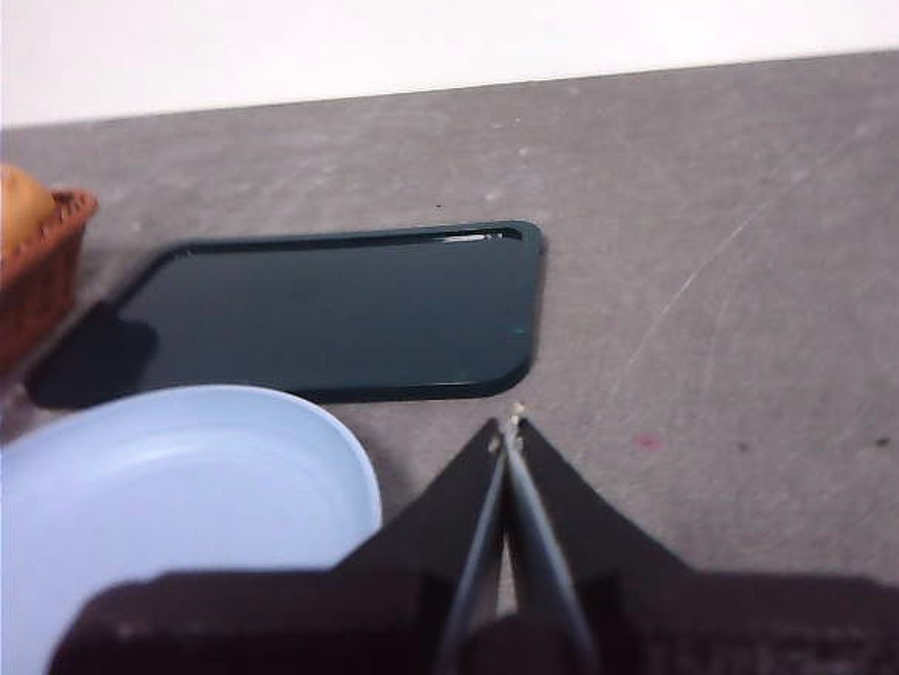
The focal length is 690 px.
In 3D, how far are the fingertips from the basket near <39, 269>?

34.2 cm in a straight line.

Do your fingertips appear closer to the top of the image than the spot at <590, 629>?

Yes.

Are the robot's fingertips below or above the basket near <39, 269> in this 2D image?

In the 2D image, the robot's fingertips are below the basket near <39, 269>.

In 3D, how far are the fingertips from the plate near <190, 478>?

22.6 cm in a straight line.

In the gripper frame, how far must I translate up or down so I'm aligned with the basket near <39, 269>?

It's 4.5 cm down in the gripper's frame.

